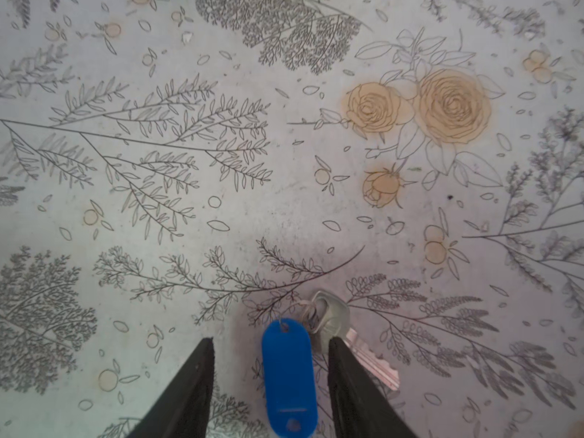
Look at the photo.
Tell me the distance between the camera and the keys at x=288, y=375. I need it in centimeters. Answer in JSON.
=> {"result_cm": 11.0}
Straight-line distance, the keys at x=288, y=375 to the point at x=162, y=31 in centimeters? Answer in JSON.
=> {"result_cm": 17.6}
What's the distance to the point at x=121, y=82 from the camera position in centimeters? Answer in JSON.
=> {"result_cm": 12.2}
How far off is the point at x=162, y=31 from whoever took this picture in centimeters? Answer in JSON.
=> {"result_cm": 12.6}
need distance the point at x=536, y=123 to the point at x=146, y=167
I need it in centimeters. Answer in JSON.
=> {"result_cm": 20.1}
